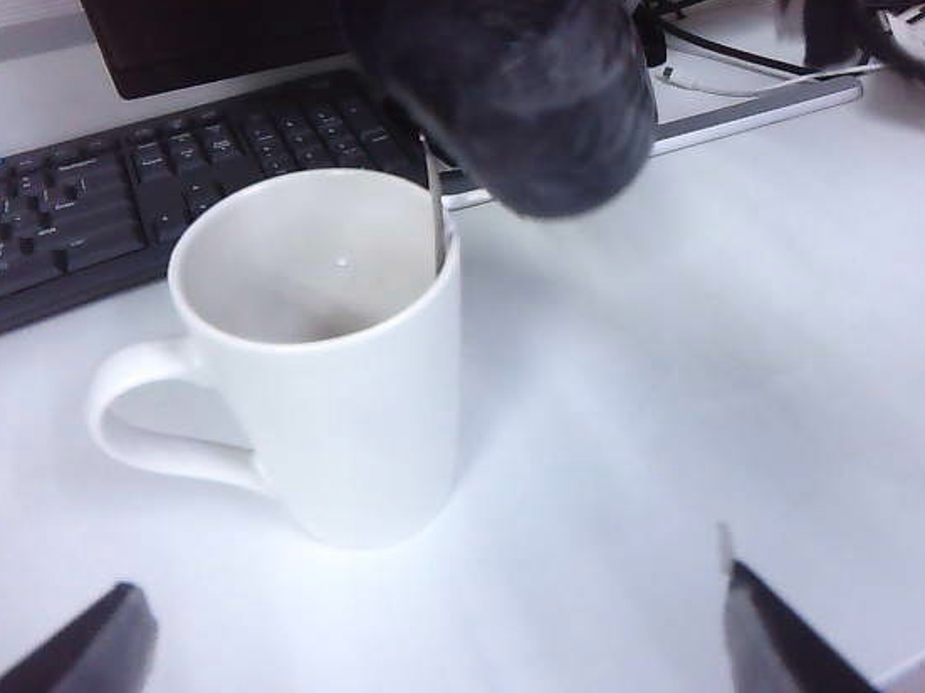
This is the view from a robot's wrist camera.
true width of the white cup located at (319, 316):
97 mm
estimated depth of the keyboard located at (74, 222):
395 mm
